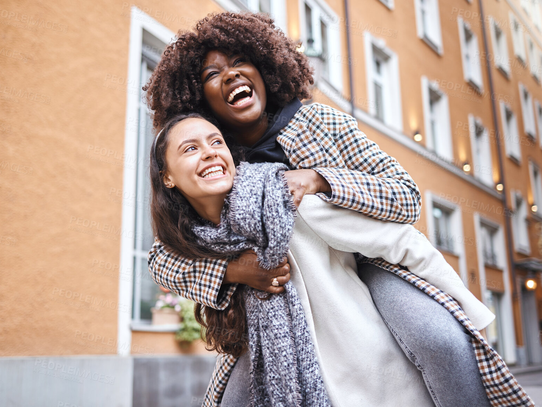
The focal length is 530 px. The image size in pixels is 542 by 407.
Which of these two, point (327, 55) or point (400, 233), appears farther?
point (327, 55)

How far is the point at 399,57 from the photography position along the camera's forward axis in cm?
1329

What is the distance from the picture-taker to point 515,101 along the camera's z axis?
65.2ft

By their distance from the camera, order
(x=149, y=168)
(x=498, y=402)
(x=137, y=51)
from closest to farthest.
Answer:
(x=498, y=402) → (x=149, y=168) → (x=137, y=51)

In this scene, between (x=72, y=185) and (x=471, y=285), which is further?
(x=471, y=285)

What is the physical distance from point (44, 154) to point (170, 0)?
292cm

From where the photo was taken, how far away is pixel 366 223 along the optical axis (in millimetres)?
1944

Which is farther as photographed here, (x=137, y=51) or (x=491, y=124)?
(x=491, y=124)

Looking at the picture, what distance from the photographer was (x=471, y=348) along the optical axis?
1.95m

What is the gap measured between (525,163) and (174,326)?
1756cm

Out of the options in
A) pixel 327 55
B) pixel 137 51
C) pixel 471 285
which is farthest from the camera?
pixel 471 285

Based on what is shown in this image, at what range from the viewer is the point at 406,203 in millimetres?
1973

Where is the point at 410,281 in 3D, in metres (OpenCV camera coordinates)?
(0.54, 0.30, 2.04)

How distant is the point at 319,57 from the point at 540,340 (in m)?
14.8

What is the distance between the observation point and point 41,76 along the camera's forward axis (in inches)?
197

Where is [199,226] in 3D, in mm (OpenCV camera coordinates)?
(-270, 86, 2029)

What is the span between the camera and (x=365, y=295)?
2.08m

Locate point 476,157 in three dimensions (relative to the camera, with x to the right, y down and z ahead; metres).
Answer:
(6.45, -1.44, 16.60)

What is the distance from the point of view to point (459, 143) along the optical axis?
15549 millimetres

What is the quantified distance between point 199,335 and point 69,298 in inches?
65.2

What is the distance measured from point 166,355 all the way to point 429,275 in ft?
14.4

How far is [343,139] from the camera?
7.09 feet

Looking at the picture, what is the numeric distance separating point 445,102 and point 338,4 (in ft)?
17.4
